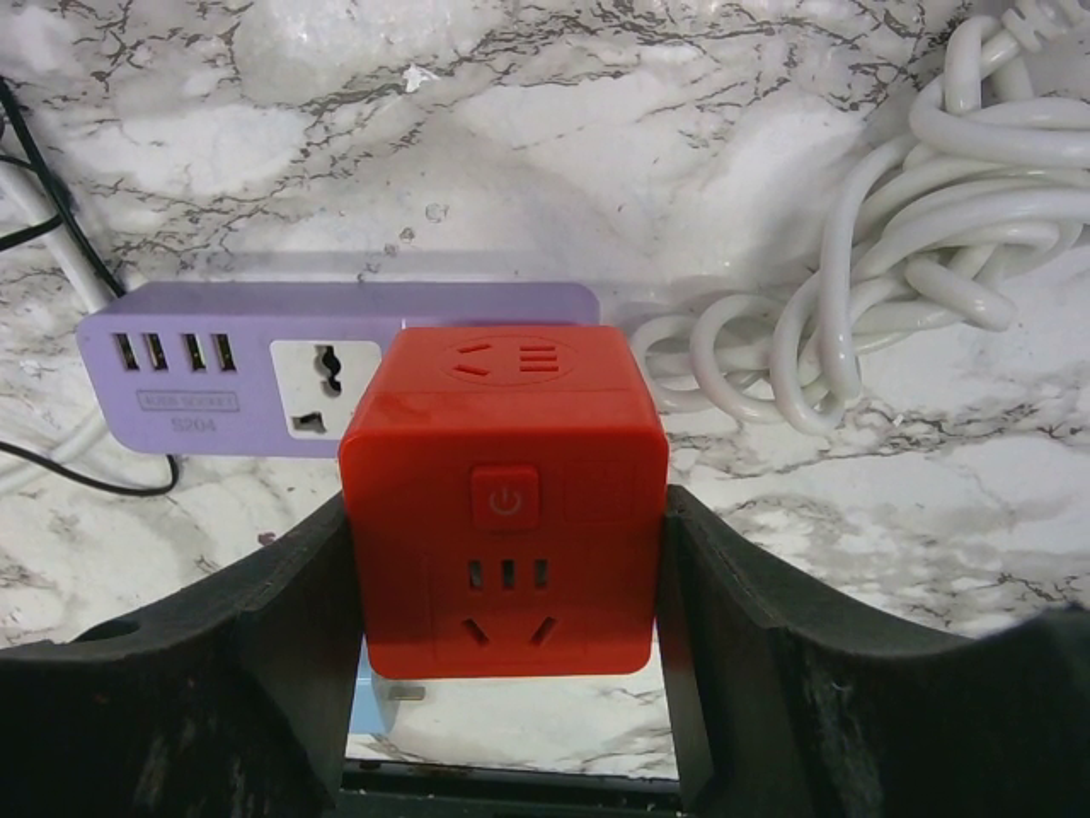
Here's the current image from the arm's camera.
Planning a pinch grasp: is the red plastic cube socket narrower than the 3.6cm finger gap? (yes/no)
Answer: No
